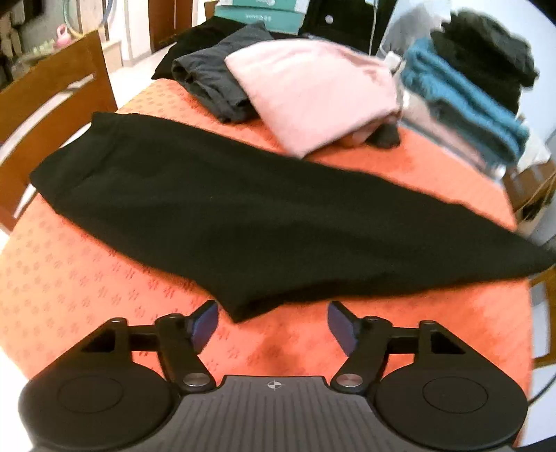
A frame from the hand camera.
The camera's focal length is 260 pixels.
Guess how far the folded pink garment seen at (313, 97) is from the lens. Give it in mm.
290

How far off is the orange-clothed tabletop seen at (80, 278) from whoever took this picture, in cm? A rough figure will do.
20

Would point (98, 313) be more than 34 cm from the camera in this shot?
no

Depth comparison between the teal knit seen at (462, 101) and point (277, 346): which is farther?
teal knit seen at (462, 101)

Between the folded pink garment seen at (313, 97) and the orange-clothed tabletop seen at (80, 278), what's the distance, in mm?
335

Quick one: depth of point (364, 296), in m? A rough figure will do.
0.25

